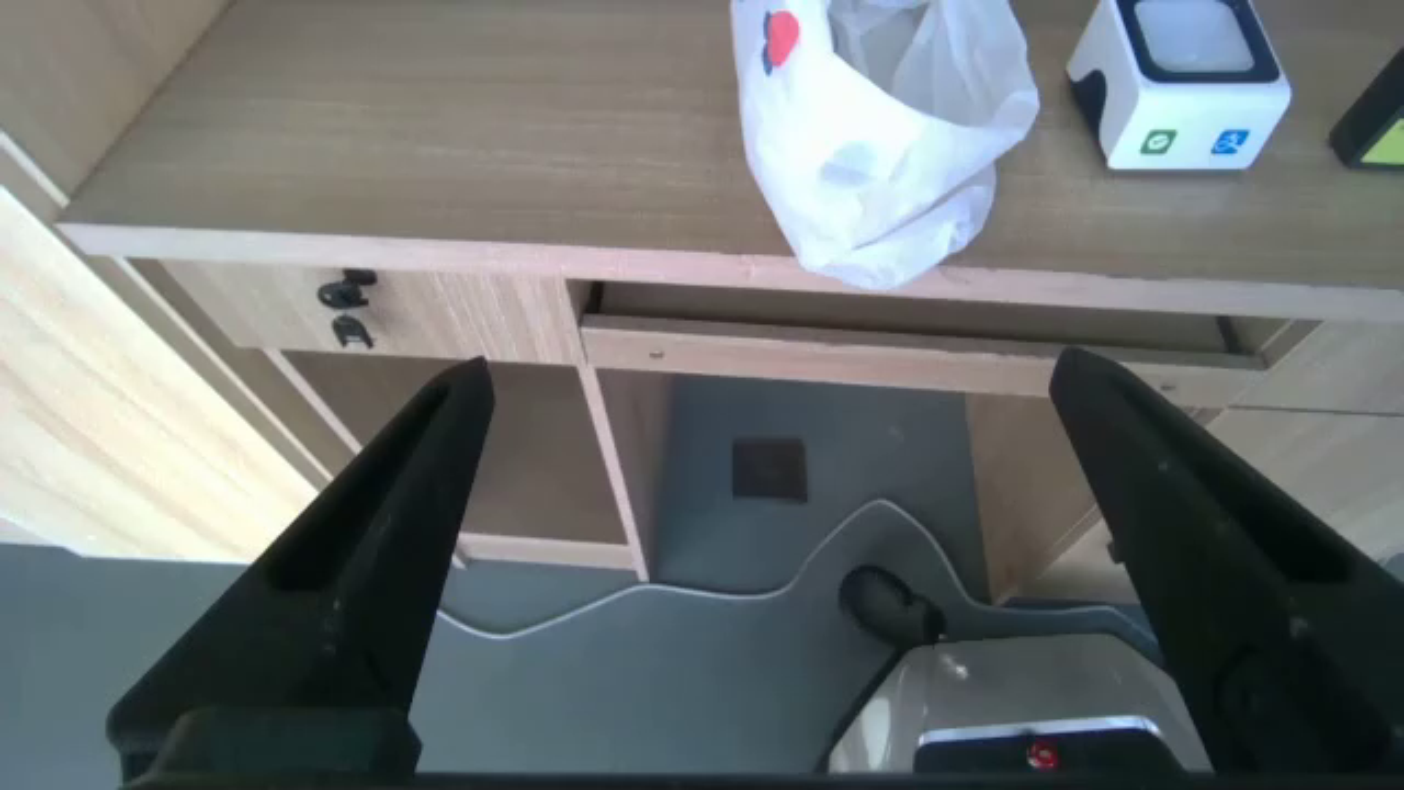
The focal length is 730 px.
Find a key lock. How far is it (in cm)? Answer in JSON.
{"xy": [338, 295], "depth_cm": 49.5}
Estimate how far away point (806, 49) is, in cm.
34.5
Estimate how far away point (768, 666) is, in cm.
100.2
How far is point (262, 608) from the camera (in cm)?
7.8
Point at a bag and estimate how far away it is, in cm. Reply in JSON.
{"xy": [861, 176], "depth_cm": 36.7}
